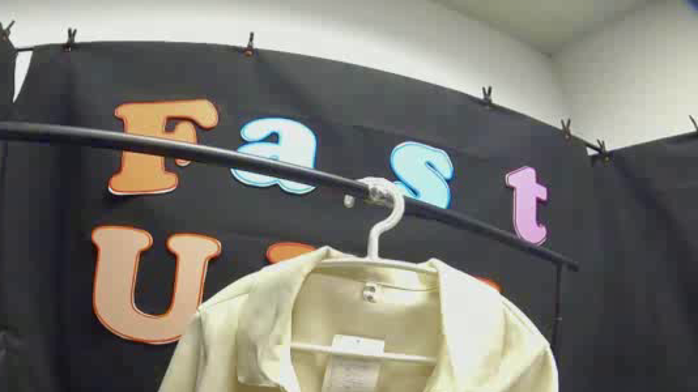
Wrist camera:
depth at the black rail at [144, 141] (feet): 1.1
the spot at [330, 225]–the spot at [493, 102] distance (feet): 2.6
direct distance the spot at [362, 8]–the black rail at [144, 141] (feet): 4.8
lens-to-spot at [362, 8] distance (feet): 5.0
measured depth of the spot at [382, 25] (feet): 4.9
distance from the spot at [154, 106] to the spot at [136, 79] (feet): 0.5
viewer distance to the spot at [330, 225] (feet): 3.4
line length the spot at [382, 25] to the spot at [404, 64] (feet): 0.8
